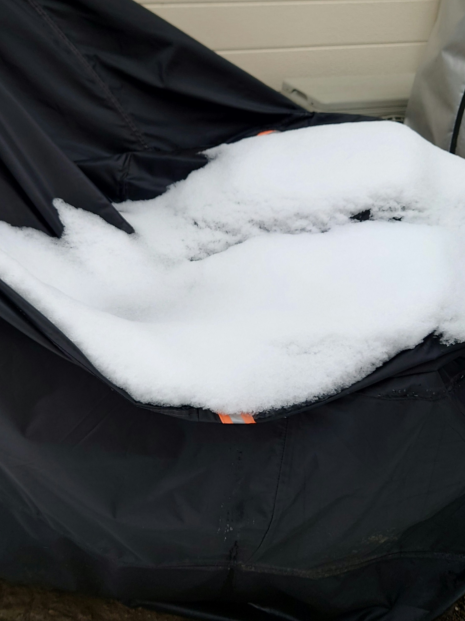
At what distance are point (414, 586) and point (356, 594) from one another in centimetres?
10

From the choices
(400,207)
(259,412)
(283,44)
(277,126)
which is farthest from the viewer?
(283,44)

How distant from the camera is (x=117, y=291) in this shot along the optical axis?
1.22m

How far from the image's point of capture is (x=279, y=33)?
1.97m

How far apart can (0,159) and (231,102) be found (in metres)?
0.51

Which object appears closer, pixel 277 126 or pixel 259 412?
pixel 259 412

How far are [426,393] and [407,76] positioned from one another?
1.31 meters

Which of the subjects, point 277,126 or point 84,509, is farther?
point 277,126

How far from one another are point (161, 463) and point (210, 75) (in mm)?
783

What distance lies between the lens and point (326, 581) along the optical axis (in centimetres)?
126

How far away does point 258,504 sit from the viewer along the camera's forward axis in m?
1.14

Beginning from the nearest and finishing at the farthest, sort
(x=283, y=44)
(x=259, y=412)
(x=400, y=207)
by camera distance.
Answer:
(x=259, y=412) → (x=400, y=207) → (x=283, y=44)

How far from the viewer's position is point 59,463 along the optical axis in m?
1.07

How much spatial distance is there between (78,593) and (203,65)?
1000mm

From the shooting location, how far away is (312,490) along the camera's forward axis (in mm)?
1130

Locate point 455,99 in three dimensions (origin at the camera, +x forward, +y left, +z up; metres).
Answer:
(1.58, -0.47, 0.45)

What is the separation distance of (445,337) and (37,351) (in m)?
0.57

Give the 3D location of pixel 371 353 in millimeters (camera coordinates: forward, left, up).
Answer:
(1049, -189, -57)

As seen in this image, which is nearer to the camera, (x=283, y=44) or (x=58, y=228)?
(x=58, y=228)

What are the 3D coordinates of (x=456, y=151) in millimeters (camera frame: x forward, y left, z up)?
(1607, -476, 339)

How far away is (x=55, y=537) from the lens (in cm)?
119

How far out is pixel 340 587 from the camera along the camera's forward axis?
1.28 m

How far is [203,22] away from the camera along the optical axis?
1.87m
